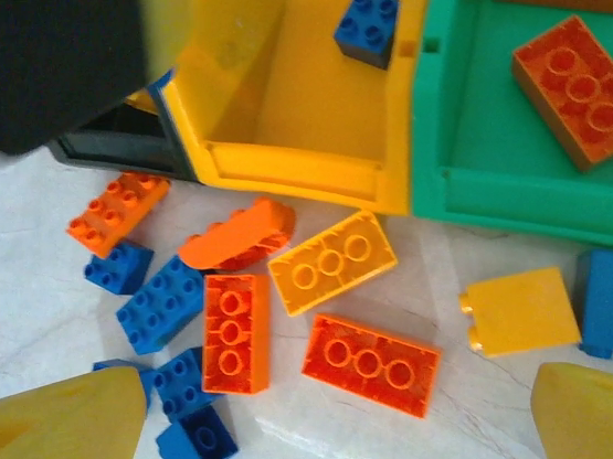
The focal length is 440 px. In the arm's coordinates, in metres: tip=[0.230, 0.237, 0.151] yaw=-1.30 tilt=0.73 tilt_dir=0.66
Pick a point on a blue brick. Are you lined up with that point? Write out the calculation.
Blue brick: at (368, 24)
Where the gripper would land if lowered straight down: (418, 346)
Error right in the image ≈ -0.017 m
Error up in the image ≈ 0.169 m
Image right, in the arm's axes = (cos(yaw), sin(yaw)) = (cos(-1.30), sin(-1.30)) = (0.267, -0.964)
Image up, in the arm's axes = (-sin(yaw), cos(yaw)) = (0.964, 0.267)
Move = error right × image right + error up × image up = -0.017 × (0.267, -0.964) + 0.169 × (0.964, 0.267) = (0.158, 0.062) m
Goal = tip + move = (0.230, 0.237) + (0.158, 0.062) = (0.388, 0.299) m
Distance to move = √(0.158² + 0.062²) = 0.170 m
Lined up (within 0.02 m)? 0.170 ≥ 0.02, so no
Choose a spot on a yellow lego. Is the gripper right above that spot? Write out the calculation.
Yellow lego: at (522, 311)
Where the gripper would land if lowered straight down: (418, 346)
Error right in the image ≈ 0.046 m
Error up in the image ≈ 0.015 m
Image right, in the arm's axes = (cos(yaw), sin(yaw)) = (cos(-1.30), sin(-1.30)) = (0.267, -0.964)
Image up, in the arm's axes = (-sin(yaw), cos(yaw)) = (0.964, 0.267)
Move = error right × image right + error up × image up = 0.046 × (0.267, -0.964) + 0.015 × (0.964, 0.267) = (0.027, -0.040) m
Goal = tip + move = (0.230, 0.237) + (0.027, -0.040) = (0.257, 0.197) m
Distance to move = √(0.027² + (-0.040)²) = 0.048 m
Lined up (within 0.02 m)? 0.048 ≥ 0.02, so no
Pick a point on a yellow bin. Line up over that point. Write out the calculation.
Yellow bin: at (276, 113)
Where the gripper would land if lowered straight down: (418, 346)
Error right in the image ≈ -0.081 m
Error up in the image ≈ 0.138 m
Image right, in the arm's axes = (cos(yaw), sin(yaw)) = (cos(-1.30), sin(-1.30)) = (0.267, -0.964)
Image up, in the arm's axes = (-sin(yaw), cos(yaw)) = (0.964, 0.267)
Move = error right × image right + error up × image up = -0.081 × (0.267, -0.964) + 0.138 × (0.964, 0.267) = (0.111, 0.115) m
Goal = tip + move = (0.230, 0.237) + (0.111, 0.115) = (0.341, 0.352) m
Distance to move = √(0.111² + 0.115²) = 0.160 m
Lined up before moving (within 0.02 m)? 0.160 ≥ 0.02, so no
